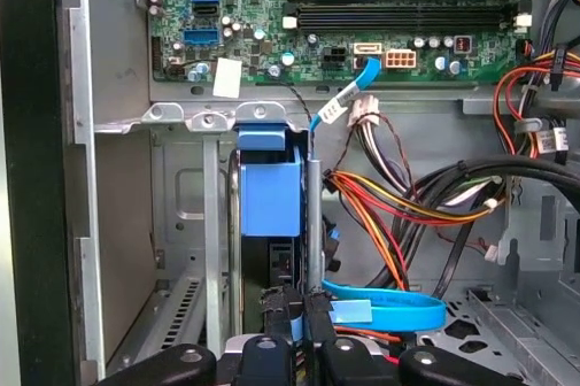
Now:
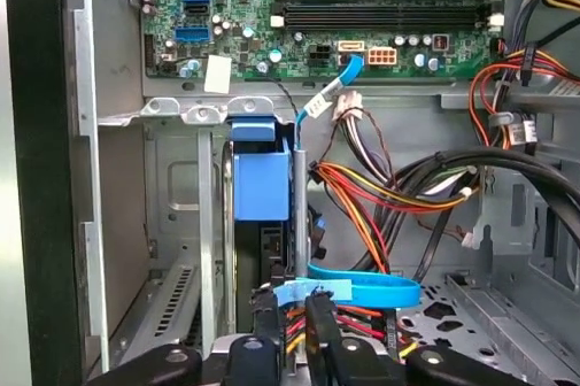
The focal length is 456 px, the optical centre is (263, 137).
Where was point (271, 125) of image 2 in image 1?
[281, 133]
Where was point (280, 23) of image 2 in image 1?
[293, 24]
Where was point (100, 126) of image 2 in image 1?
[97, 134]
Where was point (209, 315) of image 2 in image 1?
[215, 333]
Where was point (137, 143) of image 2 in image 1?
[143, 148]
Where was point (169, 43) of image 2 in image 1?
[177, 45]
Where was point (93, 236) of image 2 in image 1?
[89, 251]
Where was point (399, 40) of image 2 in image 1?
[418, 42]
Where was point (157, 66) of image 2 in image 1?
[165, 69]
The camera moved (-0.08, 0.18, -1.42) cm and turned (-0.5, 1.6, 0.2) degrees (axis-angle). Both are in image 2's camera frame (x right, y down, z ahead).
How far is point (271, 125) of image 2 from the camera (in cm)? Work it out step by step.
In image 1: (281, 133)
Lens distortion: small
Corrected for the turn = (281, 133) rotated by (0.5, -1.6, -0.2) degrees = (268, 129)
Parallax in y = 129 − 125 = 4 px, too small to triangulate
Depth by eye ≈ 17.2 cm
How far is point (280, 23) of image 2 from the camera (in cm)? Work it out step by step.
In image 1: (293, 24)
Lens distortion: small
Corrected for the turn = (293, 24) rotated by (0.5, -1.6, -0.2) degrees = (280, 20)
Parallax in y = 20 − 23 = -3 px, too small to triangulate
Depth by eye ≈ 29.6 cm
